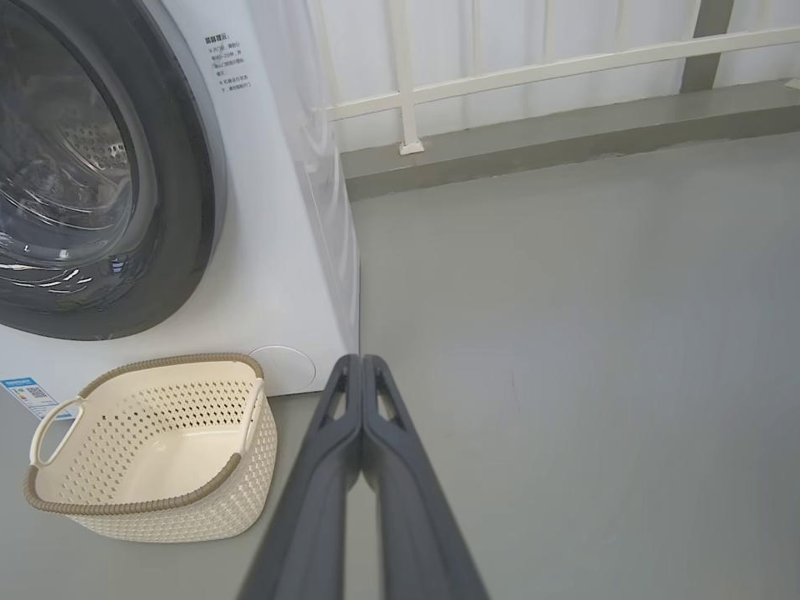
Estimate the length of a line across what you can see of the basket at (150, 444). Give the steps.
True size: about 23.5 cm
Opposite edges: (150, 361), (150, 542)
Apparent size = 542 - 361 = 181 px
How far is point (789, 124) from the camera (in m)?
0.97
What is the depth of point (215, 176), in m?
0.38
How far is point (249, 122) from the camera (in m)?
0.39
